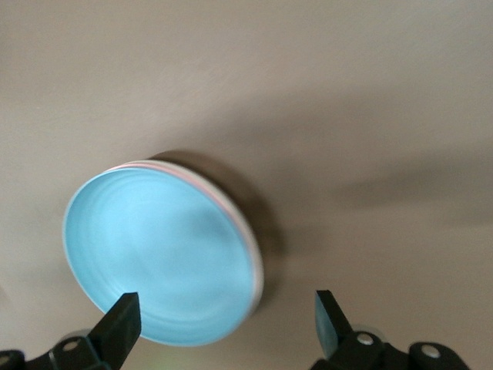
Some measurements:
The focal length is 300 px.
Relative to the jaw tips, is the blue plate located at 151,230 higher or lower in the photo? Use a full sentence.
In the photo, the blue plate located at 151,230 appears higher than the jaw tips.
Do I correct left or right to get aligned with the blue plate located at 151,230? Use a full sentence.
Aligning the TCP with the blue plate located at 151,230 requires a shift to the left.
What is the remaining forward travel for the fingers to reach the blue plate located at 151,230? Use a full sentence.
Along the gripper's pointing direction, the blue plate located at 151,230 lies ahead of the fingertips by 5.3 inches.
